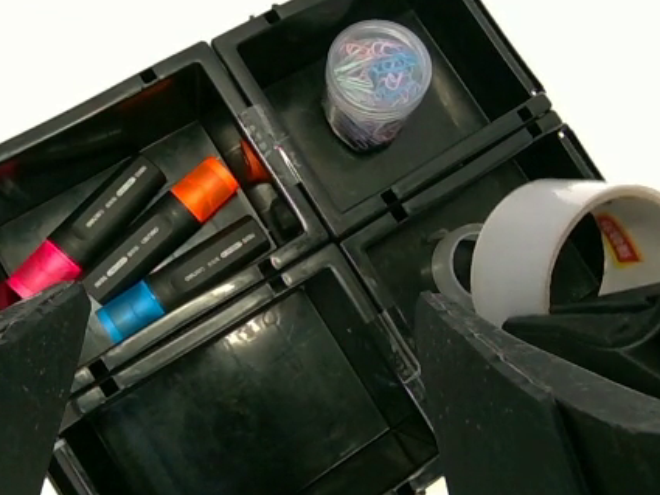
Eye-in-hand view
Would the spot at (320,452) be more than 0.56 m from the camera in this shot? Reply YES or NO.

NO.

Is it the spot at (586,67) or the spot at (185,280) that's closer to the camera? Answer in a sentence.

The spot at (185,280) is closer.

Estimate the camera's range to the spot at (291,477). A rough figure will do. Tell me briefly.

Somewhere near 0.35 m.

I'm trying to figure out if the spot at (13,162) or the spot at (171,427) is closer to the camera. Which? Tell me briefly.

Going with the spot at (13,162).

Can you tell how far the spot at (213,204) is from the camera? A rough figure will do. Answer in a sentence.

It's about 0.35 m away.

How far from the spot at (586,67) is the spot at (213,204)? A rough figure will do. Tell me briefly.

0.28 m

